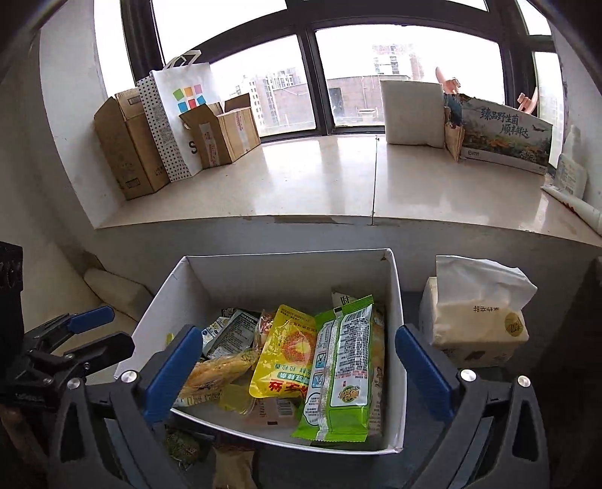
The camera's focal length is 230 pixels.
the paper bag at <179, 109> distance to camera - 55.5cm
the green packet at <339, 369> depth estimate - 19.5cm
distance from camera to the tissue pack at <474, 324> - 18.7cm
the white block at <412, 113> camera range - 43.9cm
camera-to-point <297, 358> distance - 24.2cm
